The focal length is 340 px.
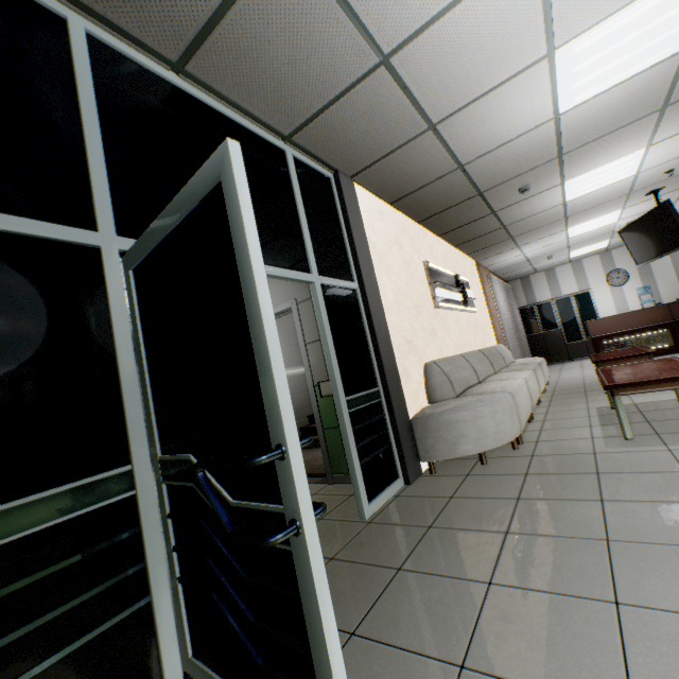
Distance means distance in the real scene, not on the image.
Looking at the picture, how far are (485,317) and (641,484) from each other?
6073 mm

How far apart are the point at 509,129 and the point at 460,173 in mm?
726

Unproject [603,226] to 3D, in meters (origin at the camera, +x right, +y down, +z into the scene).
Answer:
(6.27, -2.69, 8.07)

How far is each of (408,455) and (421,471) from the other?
295 millimetres

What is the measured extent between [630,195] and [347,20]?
693 centimetres

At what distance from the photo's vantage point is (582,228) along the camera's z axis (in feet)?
25.8

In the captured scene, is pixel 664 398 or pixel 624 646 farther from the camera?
pixel 664 398

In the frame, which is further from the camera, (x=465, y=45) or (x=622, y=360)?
(x=622, y=360)

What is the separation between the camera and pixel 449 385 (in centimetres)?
404

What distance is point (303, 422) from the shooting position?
6.90 metres

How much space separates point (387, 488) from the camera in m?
3.06

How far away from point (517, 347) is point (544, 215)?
4500 mm

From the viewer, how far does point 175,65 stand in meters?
2.17

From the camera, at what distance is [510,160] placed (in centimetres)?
419

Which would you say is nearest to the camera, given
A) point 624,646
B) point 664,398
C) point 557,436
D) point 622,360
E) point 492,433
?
point 624,646

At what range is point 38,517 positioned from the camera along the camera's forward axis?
1.23 meters

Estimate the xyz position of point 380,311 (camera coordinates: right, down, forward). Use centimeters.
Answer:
(43, -30, 362)

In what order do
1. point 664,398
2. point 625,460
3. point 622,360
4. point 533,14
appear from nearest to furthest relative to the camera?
point 533,14 < point 625,460 < point 664,398 < point 622,360

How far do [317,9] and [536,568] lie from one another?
3.32 m

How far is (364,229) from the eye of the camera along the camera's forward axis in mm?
3787

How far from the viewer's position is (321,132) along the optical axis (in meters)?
3.01

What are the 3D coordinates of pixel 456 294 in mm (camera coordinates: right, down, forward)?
(2076, -798, 6012)

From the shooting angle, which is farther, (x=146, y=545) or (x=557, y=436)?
(x=557, y=436)
